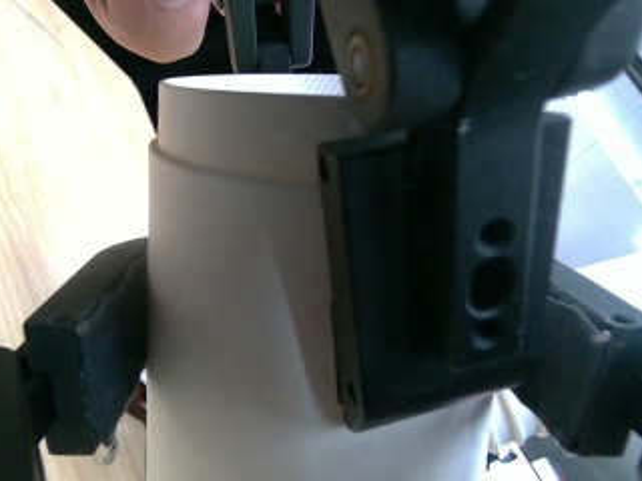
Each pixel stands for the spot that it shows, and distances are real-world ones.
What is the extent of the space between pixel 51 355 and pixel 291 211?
42mm

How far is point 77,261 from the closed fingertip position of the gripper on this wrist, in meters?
0.237

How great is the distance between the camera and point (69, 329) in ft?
0.196

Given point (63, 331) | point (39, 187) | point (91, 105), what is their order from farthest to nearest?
point (91, 105), point (39, 187), point (63, 331)

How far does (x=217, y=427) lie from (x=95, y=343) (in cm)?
2.4

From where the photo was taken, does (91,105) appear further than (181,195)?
Yes

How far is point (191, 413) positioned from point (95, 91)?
0.491 meters

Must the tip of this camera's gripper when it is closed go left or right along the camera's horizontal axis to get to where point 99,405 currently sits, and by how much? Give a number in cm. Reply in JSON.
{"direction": "left", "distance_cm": 3.3}

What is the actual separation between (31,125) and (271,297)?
33.4 centimetres

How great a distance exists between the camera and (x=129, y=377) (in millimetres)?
77

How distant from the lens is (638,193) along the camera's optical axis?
326.4 centimetres

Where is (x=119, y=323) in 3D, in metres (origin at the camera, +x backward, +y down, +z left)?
(-0.071, 0.014, 0.034)

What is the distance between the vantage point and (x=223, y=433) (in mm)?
69

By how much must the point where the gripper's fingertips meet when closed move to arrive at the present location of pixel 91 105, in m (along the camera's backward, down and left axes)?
(-0.319, -0.148, 0.237)

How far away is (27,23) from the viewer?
373 mm

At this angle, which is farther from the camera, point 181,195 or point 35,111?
point 35,111

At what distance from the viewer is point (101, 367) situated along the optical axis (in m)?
0.066

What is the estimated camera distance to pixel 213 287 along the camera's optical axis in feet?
0.207

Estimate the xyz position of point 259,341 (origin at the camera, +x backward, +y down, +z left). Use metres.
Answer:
(-0.062, 0.015, 0.009)

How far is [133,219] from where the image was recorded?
1.330 feet

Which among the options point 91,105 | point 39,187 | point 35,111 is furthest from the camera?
point 91,105

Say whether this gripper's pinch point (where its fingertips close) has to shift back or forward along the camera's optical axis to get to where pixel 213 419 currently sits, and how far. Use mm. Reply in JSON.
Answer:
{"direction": "back", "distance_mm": 44}

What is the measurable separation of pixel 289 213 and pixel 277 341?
19 mm

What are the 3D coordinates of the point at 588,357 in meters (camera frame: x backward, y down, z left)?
(-0.067, 0.017, -0.038)

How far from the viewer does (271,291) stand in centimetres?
6.0
